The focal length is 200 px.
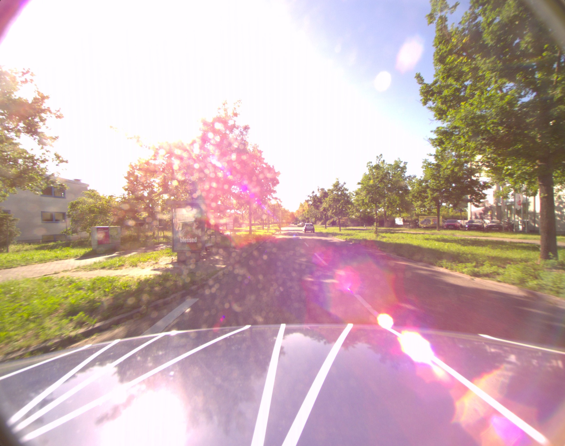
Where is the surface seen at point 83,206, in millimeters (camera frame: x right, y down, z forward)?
(-18567, -1746, 18415)

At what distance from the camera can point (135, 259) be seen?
8.75m

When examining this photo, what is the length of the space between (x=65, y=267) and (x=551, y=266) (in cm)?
1652

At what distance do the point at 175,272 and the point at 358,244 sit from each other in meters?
11.6

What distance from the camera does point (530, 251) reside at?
960cm

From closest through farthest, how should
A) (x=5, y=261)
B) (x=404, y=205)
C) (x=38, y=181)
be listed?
(x=5, y=261) < (x=38, y=181) < (x=404, y=205)

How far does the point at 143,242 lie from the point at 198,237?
11.6 m

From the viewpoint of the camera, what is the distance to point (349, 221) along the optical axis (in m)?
64.7

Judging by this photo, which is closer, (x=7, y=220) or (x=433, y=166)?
(x=7, y=220)

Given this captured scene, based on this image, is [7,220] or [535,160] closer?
[535,160]

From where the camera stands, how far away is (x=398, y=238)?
16.6 m

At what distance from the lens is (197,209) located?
790 cm

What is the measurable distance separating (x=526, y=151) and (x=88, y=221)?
27.9 meters

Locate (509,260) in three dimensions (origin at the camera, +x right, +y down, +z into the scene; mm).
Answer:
(8876, 1374, 7783)

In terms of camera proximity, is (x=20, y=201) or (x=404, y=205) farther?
(x=404, y=205)

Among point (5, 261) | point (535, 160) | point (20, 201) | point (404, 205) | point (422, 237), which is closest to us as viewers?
point (535, 160)

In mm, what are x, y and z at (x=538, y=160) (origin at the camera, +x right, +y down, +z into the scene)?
(7821, -1980, 6098)

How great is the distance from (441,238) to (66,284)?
20.1 m

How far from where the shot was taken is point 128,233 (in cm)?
1923

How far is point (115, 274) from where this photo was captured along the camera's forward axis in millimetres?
6571

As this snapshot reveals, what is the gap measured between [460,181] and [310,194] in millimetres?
25130

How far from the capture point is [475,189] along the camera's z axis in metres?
22.1

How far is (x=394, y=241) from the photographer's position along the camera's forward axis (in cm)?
1492
